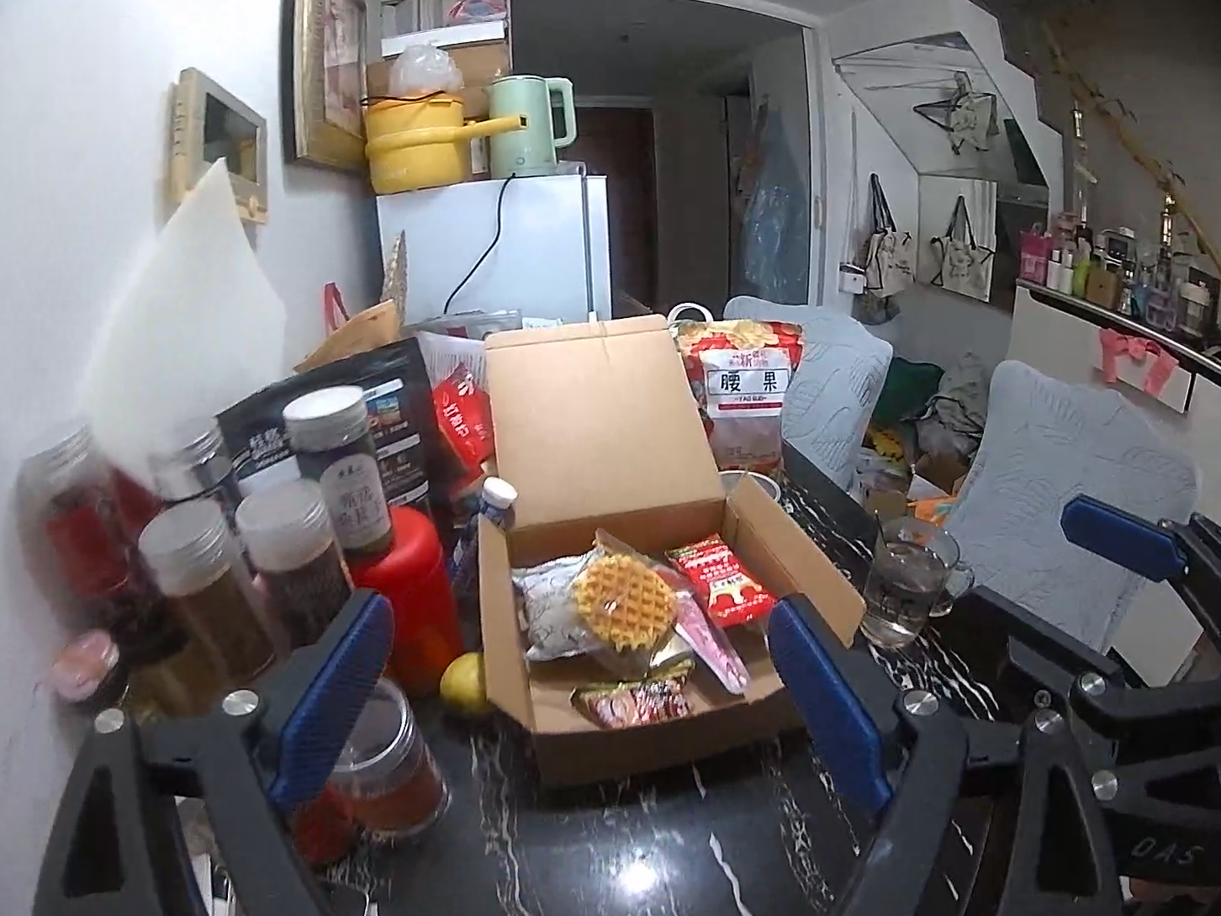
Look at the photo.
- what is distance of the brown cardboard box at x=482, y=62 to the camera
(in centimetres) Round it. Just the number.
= 99
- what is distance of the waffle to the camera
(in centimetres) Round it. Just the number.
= 41
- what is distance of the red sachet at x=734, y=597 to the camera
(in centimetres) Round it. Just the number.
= 43
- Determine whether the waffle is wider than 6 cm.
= Yes
